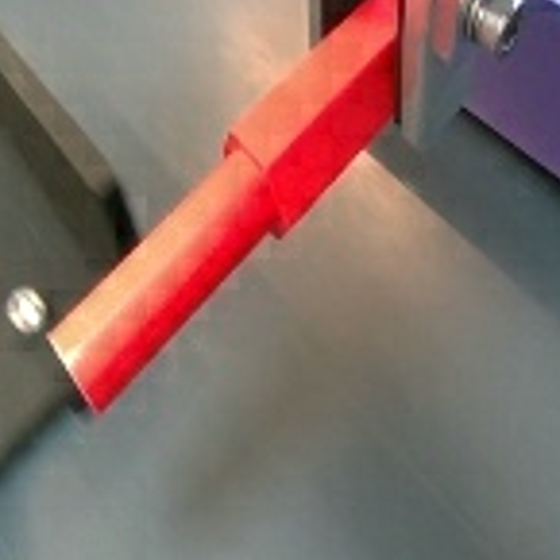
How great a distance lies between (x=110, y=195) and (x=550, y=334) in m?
0.132

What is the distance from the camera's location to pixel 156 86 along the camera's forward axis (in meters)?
0.253

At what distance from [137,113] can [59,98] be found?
0.116 ft

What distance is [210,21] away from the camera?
268 millimetres

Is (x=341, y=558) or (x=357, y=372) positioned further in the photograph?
(x=357, y=372)

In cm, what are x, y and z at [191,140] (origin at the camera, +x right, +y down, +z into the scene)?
(-3.4, -4.1, 23.5)

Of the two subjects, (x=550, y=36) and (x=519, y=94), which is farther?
(x=519, y=94)

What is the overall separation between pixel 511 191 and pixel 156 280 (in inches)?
5.36

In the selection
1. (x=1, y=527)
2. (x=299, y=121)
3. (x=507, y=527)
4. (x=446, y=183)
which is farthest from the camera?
(x=446, y=183)

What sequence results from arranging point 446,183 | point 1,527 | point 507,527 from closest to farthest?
1. point 507,527
2. point 1,527
3. point 446,183

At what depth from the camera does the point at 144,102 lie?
0.816 feet

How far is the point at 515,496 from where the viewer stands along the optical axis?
0.161 metres

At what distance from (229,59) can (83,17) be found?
0.076 metres

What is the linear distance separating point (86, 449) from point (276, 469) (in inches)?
2.18

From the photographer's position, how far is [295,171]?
0.130 m

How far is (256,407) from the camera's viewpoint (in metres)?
0.183

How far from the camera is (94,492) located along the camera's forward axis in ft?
0.587

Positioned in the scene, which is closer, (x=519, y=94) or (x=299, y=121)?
(x=299, y=121)

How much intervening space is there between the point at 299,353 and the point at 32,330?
0.263 ft

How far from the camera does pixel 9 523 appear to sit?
179 millimetres

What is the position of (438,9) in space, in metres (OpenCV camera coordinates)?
(0.032, -0.041, 0.116)

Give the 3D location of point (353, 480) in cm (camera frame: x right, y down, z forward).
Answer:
(2.1, 4.1, 17.0)

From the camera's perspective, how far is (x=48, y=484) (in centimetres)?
18.2
